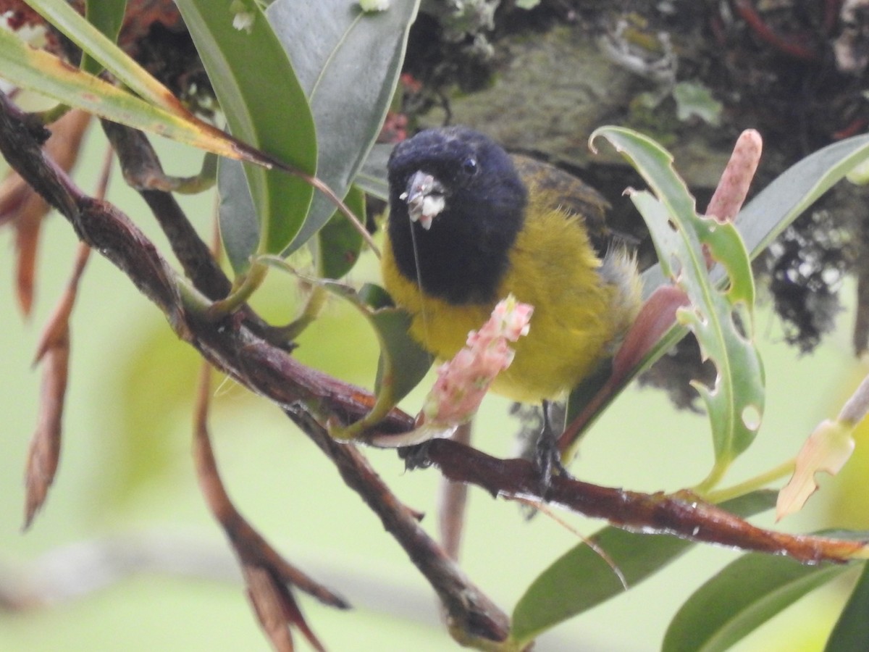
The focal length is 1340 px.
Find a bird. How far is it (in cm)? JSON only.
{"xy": [503, 253], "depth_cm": 30.5}
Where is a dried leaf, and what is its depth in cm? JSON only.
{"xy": [47, 427], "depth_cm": 31.2}
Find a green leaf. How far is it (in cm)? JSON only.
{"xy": [704, 296], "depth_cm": 24.5}
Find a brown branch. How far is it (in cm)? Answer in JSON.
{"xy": [412, 538], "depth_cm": 28.6}
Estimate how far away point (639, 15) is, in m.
0.369
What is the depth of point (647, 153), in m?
0.247
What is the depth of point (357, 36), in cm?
26.8
